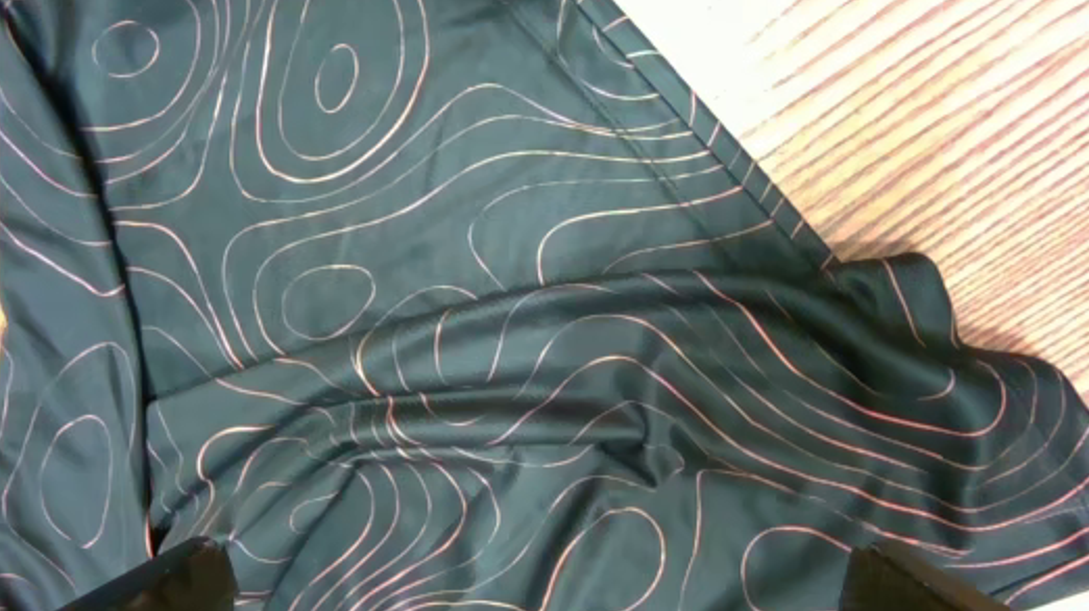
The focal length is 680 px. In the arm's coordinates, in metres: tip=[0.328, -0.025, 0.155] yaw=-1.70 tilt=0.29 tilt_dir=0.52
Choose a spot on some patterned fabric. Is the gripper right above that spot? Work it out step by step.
Patterned fabric: at (447, 340)
Where the gripper would land: (616, 338)
Error right in the picture ≈ -0.066 m
Error up in the picture ≈ -0.005 m
Picture right, in the arm's axes = (cos(yaw), sin(yaw)) = (cos(-1.70), sin(-1.70)) = (-0.129, -0.992)
Picture up, in the arm's axes = (-sin(yaw), cos(yaw)) = (0.992, -0.129)
Move = error right × picture right + error up × picture up = -0.066 × (-0.129, -0.992) + (-0.005) × (0.992, -0.129) = (0.004, 0.066) m
New position = tip + move = (0.328, -0.025) + (0.004, 0.066) = (0.332, 0.041) m
Length of the move = √(0.004² + 0.066²) = 0.066 m
Lined up (within 0.02 m)? 0.066 ≥ 0.02, so no
